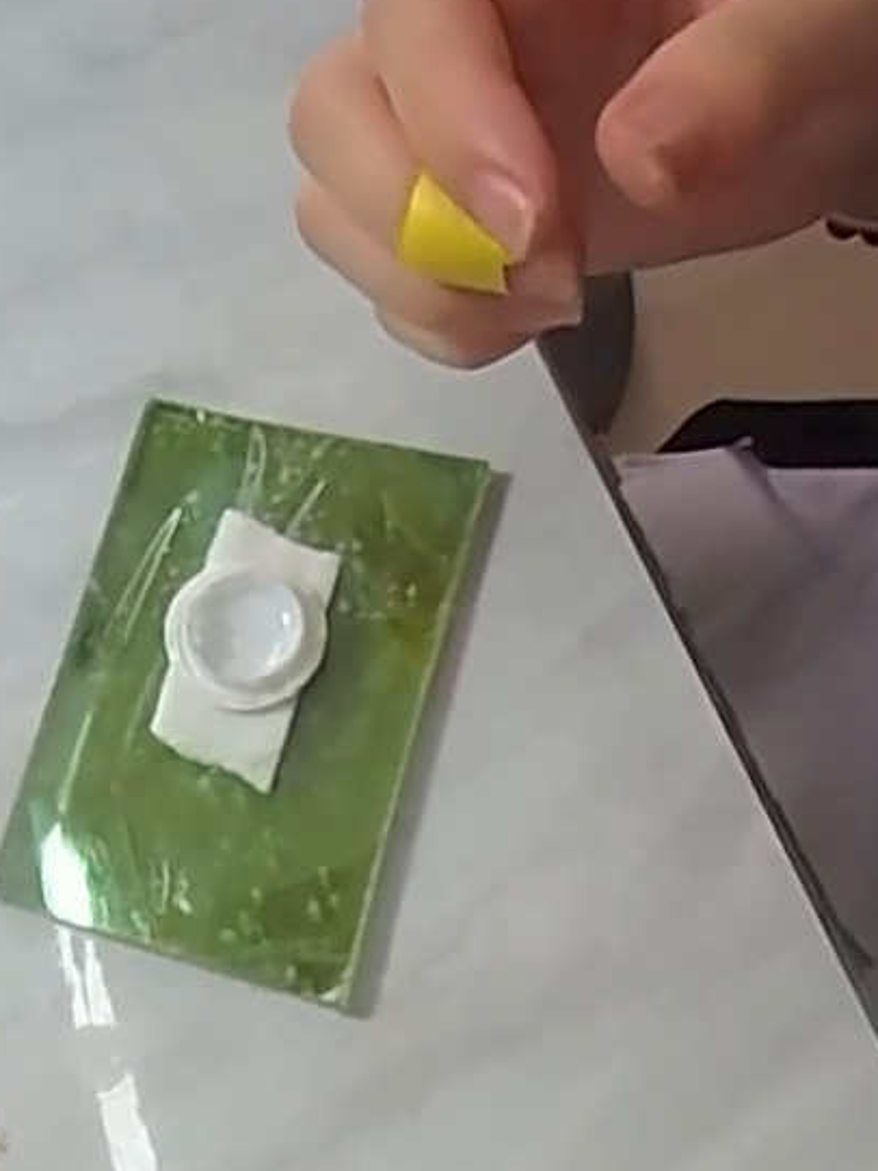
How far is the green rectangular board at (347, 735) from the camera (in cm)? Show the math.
Opposite edges: (309, 429), (168, 954)
Real size ≈ 9.9 cm
Size in the image = √((309 - 168)² + (954 - 429)²) = 544 px
Focal length ≈ 1360 px
Depth = focal length · real size / size in the image = 1360 · 9.9 / 544 = 24.8 cm
